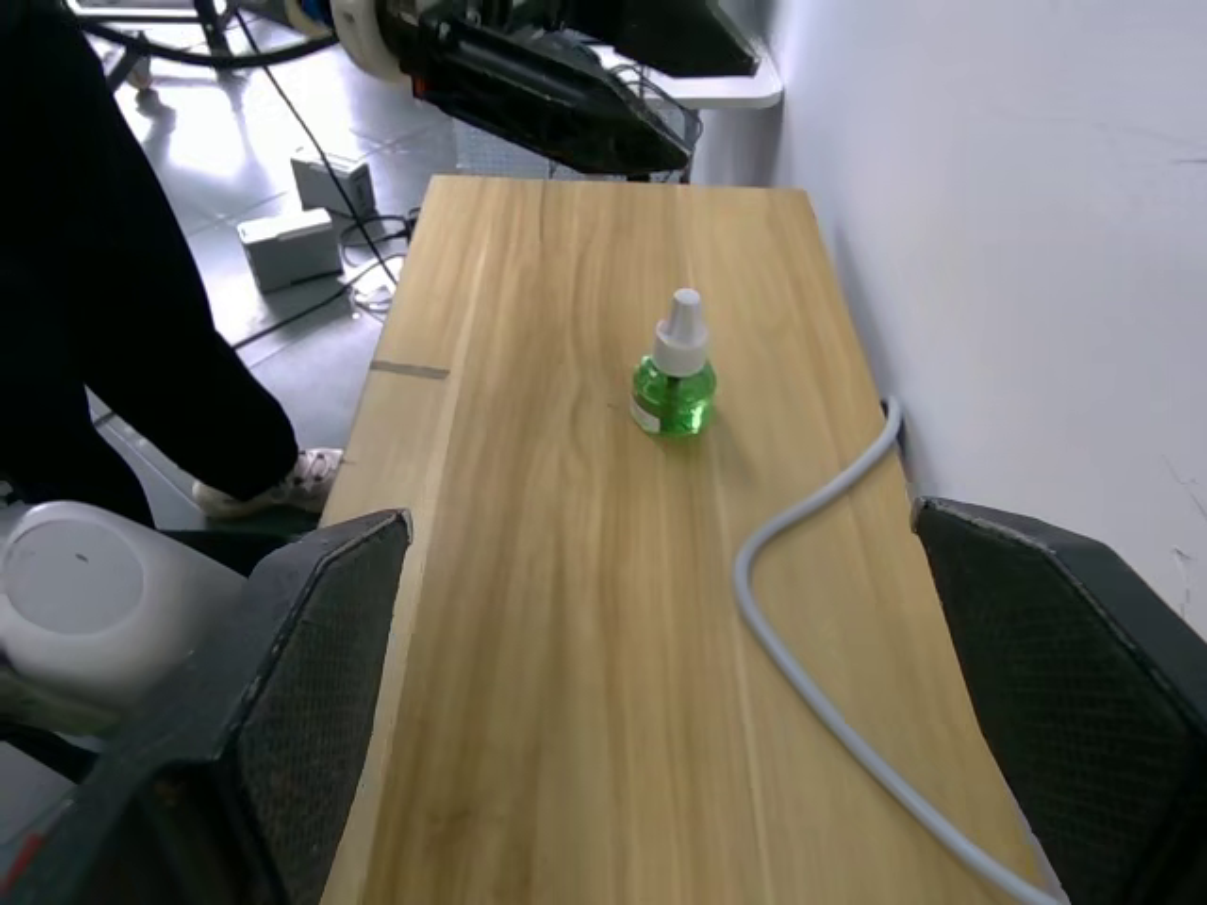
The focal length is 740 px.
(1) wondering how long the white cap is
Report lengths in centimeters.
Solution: 4.3 centimetres or so.
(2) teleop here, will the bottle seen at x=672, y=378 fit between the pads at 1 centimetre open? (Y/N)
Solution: N
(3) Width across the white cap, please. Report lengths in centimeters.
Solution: roughly 2.5 centimetres
